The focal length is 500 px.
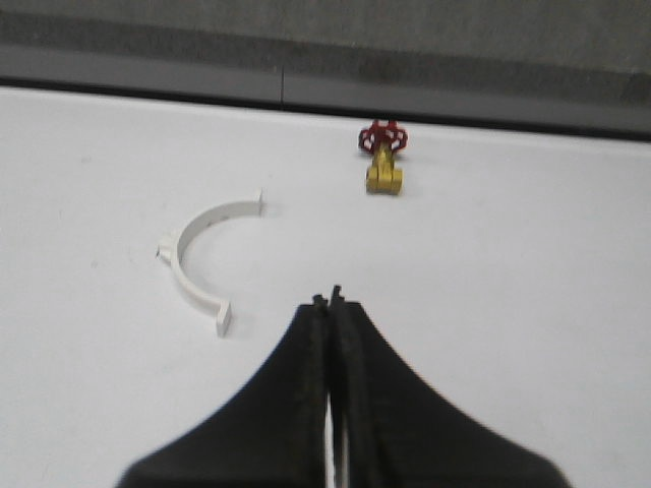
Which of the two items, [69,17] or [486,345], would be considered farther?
[69,17]

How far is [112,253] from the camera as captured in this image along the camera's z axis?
1.392 feet

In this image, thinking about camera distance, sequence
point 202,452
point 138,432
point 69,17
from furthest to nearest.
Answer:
point 69,17
point 138,432
point 202,452

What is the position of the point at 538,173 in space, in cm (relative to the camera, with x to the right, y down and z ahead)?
(23.0, -5.2, 54.4)

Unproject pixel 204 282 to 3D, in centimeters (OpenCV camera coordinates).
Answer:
(-10.0, 5.0, 41.2)

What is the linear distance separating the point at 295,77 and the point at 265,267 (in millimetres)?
241

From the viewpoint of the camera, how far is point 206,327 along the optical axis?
38.2 cm

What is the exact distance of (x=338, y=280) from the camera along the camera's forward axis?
1.392ft

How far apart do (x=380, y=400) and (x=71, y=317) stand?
0.365 m

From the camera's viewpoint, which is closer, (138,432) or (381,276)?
(138,432)

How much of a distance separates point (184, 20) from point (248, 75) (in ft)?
0.278

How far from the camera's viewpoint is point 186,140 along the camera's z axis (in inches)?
21.16

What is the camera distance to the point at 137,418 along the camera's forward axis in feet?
1.087

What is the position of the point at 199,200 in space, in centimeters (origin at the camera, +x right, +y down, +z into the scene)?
(-12.0, -2.0, 47.5)

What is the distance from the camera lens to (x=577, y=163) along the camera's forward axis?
0.563 m

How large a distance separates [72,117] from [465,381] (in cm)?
48.0

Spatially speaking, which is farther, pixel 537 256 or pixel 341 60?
pixel 341 60

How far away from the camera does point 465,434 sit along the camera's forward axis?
0.067 m

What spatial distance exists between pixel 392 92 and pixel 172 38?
24.4cm

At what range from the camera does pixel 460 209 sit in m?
0.494

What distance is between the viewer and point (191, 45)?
0.533m

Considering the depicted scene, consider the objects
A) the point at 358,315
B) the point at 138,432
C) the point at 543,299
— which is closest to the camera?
the point at 358,315

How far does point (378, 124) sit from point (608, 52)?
274 mm
